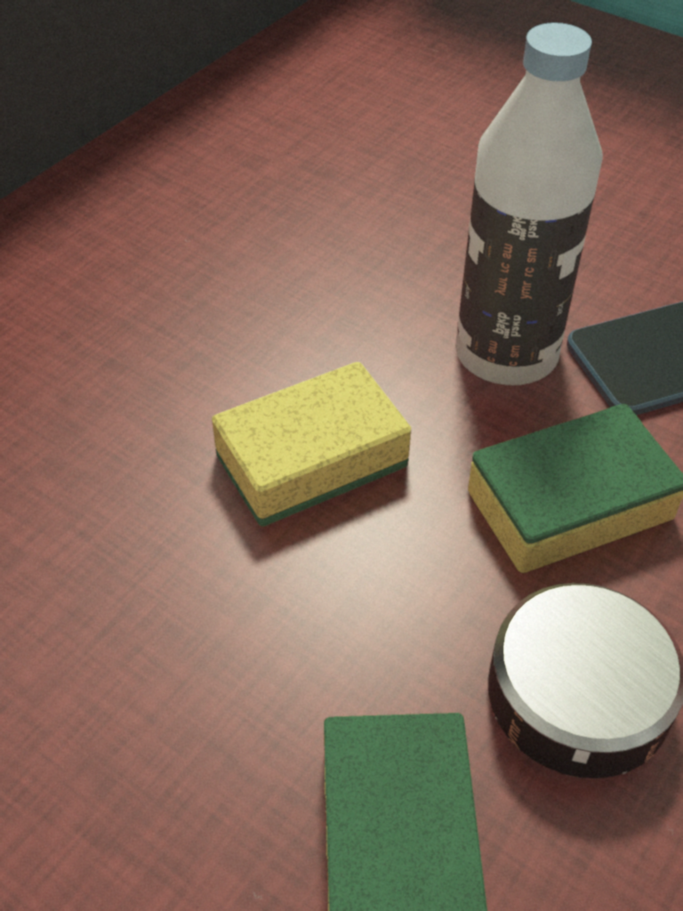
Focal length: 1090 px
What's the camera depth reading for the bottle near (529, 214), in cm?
The distance between the camera and the bottle near (529, 214) comes out to 55.0 cm.
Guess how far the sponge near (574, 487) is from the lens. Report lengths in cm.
From the lens, the sponge near (574, 487) is about 55.1 cm away.
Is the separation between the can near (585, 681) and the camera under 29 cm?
No.
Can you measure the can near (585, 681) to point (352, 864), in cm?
The can near (585, 681) and point (352, 864) sit about 12.9 cm from each other.
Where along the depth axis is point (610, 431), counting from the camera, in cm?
From the viewpoint of this photo, point (610, 431) is 57.6 cm away.
